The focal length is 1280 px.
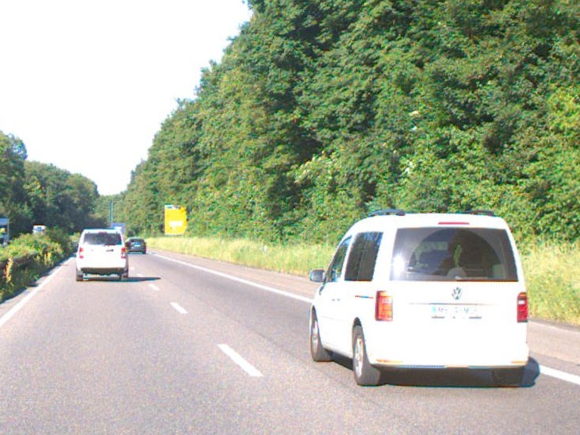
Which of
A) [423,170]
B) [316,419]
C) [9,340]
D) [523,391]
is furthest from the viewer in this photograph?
[423,170]

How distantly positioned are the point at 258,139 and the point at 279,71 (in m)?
6.69

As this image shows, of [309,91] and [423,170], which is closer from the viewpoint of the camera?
[423,170]

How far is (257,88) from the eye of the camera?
7457 cm

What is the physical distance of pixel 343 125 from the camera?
212ft

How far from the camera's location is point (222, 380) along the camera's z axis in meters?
13.8

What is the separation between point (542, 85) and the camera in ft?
123

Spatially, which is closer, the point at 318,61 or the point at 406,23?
the point at 406,23

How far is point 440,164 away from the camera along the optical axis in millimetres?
45908

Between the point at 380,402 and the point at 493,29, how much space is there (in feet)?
101

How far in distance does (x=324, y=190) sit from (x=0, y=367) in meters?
53.7

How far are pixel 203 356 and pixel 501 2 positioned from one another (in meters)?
27.3

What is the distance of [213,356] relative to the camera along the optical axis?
1661 cm

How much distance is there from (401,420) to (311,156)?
61.9 meters

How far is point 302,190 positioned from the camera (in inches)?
2796

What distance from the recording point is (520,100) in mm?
39669

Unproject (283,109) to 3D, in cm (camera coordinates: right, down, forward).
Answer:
(-35, -543, 6826)

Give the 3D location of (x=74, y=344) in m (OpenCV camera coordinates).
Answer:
(-3.05, 1.72, 18.03)

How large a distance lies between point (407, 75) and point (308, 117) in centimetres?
1791

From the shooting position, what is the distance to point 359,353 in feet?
47.0

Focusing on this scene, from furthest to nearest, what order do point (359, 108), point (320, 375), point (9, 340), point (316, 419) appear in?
point (359, 108), point (9, 340), point (320, 375), point (316, 419)

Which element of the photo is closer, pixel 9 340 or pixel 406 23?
pixel 9 340

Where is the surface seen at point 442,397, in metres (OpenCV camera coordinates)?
(1.48, 1.68, 12.84)
